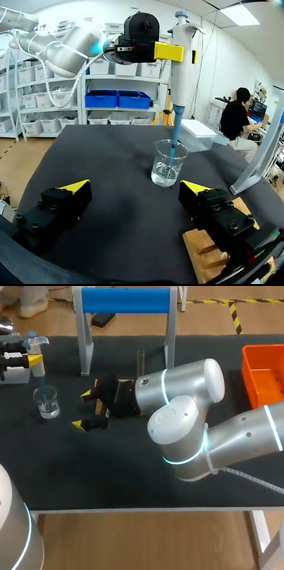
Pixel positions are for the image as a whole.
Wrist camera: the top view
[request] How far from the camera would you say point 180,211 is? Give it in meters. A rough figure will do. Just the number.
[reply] 0.20
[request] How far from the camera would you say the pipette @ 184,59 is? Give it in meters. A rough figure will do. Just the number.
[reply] 0.13
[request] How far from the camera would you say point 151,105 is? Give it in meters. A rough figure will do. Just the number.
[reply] 1.75
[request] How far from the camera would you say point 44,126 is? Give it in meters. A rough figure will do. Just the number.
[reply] 1.48
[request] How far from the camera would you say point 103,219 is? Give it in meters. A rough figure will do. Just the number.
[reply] 0.17
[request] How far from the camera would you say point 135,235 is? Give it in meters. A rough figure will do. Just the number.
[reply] 0.15
